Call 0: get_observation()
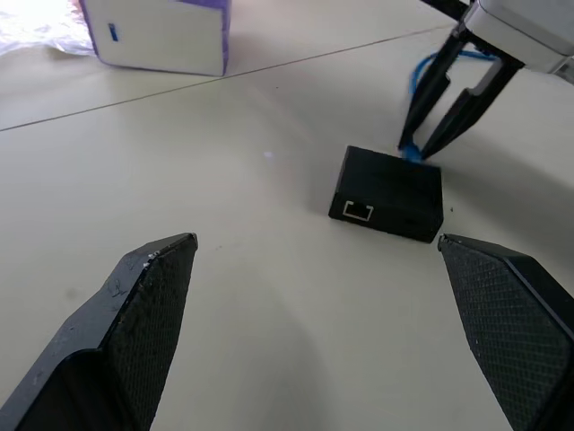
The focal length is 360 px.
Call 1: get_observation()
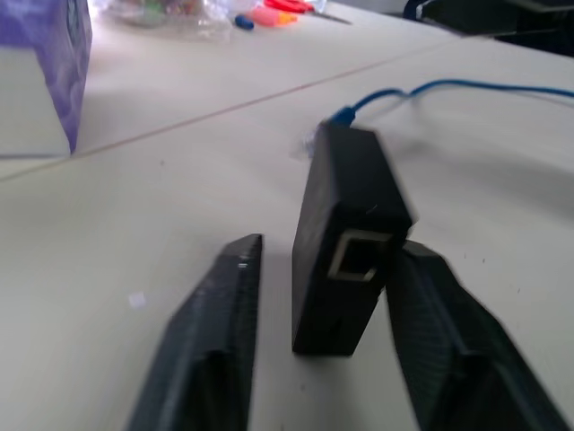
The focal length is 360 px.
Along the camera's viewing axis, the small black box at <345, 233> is 8.0 centimeters out.
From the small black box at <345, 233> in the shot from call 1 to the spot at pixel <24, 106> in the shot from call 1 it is 15.6 centimeters.
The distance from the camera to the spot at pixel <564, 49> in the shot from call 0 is 14.4 centimeters.
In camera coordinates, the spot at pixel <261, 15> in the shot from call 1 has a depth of 45.5 centimeters.
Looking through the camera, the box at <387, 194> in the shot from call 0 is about 17.9 centimeters away.
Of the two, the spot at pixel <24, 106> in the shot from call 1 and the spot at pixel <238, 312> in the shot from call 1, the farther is the spot at pixel <24, 106> in the shot from call 1.
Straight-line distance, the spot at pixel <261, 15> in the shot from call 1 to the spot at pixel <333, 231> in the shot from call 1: 46.1 centimeters.
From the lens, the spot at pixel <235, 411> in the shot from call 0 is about 10.1 centimeters away.
